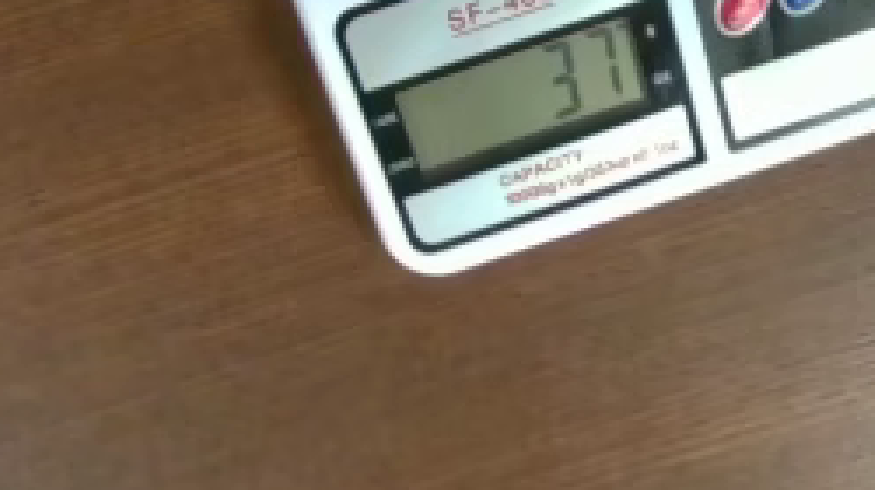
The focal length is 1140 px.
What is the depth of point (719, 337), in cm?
28.2
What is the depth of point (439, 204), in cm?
25.0
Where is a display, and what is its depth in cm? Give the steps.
Pixel: (558, 85)
Endpoints: (410, 132), (636, 57)
Size in the image = √((636 − 410)² + (132 − 57)²) = 238 px
True size ≈ 5.1 cm
Depth = focal length × true size / size in the image = 1140 × 5.1 / 238 = 24.4 cm
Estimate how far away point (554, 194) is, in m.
0.252
